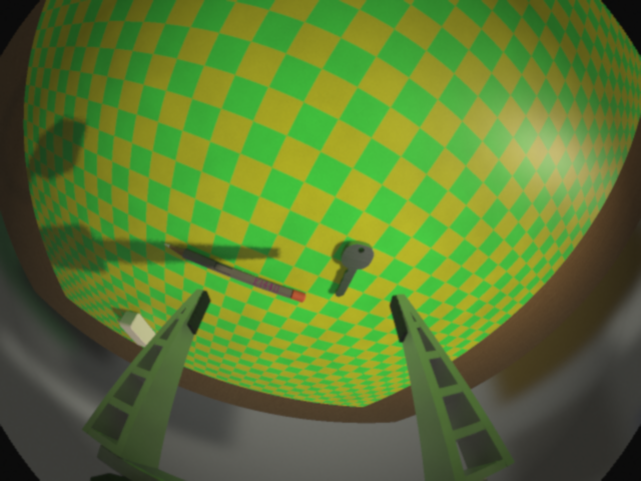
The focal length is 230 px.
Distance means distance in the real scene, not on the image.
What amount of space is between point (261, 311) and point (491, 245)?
0.183 meters

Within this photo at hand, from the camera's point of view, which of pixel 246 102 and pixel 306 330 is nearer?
pixel 246 102

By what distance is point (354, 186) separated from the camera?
0.115 metres

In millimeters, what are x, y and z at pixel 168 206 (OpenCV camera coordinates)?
(-95, -21, 121)

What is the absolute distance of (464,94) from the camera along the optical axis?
0.273 ft

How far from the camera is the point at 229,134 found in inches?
3.90

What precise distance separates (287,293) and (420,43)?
0.165 metres

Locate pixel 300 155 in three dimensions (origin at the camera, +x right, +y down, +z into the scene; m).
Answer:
(-0.009, -0.041, 0.106)

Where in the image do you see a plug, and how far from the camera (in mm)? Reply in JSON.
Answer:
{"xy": [136, 328], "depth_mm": 183}

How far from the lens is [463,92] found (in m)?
0.083

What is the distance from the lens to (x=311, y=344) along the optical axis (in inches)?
7.95

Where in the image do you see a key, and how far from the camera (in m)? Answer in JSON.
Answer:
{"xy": [354, 263], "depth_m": 0.139}

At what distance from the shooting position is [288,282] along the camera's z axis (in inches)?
6.07

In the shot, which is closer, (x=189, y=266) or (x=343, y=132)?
(x=343, y=132)

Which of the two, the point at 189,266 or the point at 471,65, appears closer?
the point at 471,65

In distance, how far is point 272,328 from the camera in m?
0.187

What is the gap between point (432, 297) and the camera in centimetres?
16.4

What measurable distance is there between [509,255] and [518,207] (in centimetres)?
4.4

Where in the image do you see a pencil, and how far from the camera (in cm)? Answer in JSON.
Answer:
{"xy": [238, 274], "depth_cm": 14.4}

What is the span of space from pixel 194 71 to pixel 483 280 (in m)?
0.240
